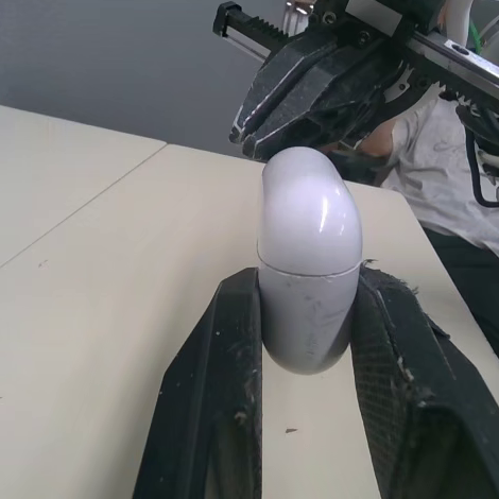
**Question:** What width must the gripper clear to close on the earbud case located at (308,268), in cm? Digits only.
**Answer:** 1.9

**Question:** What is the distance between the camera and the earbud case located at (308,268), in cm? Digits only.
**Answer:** 7.6

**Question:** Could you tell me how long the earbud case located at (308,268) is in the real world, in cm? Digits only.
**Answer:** 4.8

